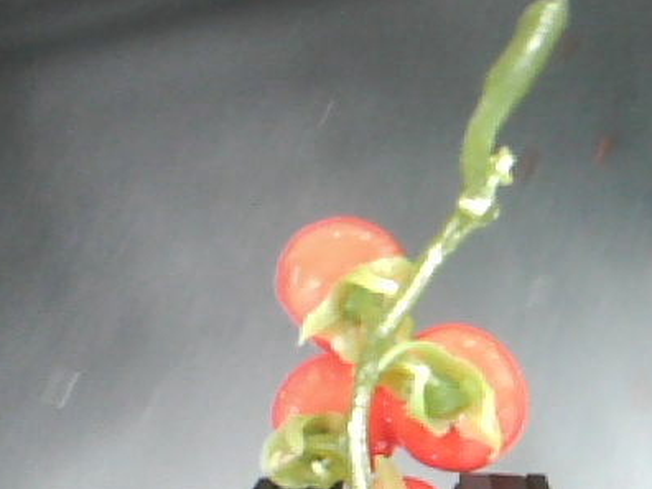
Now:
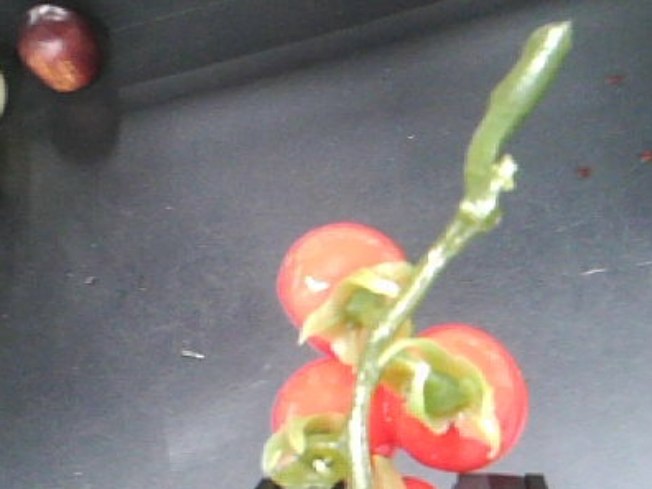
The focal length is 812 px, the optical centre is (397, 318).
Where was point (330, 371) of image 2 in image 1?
moved
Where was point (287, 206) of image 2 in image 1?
[177, 196]
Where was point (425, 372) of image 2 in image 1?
moved
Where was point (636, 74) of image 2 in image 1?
[594, 39]
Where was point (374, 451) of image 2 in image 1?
moved
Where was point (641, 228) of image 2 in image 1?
[597, 234]
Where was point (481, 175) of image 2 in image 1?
moved
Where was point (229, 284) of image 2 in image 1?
[106, 296]
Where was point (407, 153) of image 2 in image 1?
[324, 132]
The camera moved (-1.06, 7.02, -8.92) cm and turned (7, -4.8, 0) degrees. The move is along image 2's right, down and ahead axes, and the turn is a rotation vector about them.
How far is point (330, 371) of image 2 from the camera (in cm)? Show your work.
In image 1: it moved, so can't triangulate
Depth ≈ 13.0 cm
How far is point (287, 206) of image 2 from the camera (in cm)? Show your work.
In image 1: (177, 196)
Lens distortion: small
Without the rotation = (177, 196) rotated by (-7, 4.8, 0) degrees = (251, 297)
Shift in y = 297 − 206 = 91 px
Pixels from centre = 297 − 318 = -21 px
Depth = (focal length × move down − pixels from centre × move ahead) ÷ shift = (812 × 7.02 − (-21) × (-8.92)) ÷ 91 = (5700.24 − 187.32) ÷ 91 = 5512.92 ÷ 91 = 60.6 cm
